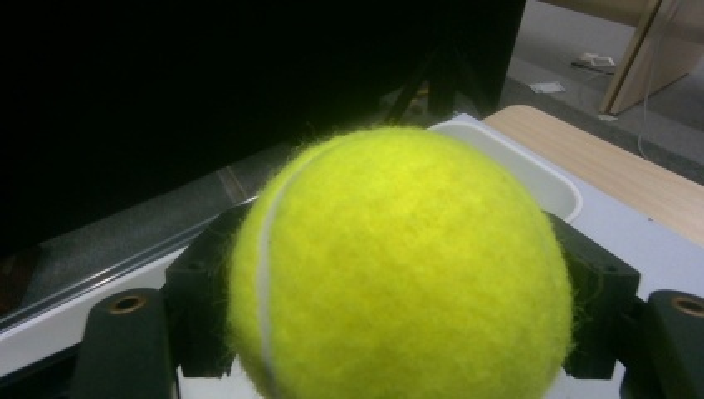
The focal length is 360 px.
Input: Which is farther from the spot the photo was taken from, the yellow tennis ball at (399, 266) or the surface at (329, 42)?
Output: the surface at (329, 42)
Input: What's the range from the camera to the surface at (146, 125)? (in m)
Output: 0.947 meters
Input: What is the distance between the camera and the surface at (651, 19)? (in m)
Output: 1.238 meters
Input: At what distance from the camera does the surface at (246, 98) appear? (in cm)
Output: 106.1 centimeters
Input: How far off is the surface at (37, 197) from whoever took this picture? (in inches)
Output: 36.0 inches
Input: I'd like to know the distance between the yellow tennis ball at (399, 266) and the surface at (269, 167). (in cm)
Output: 135.3 centimeters
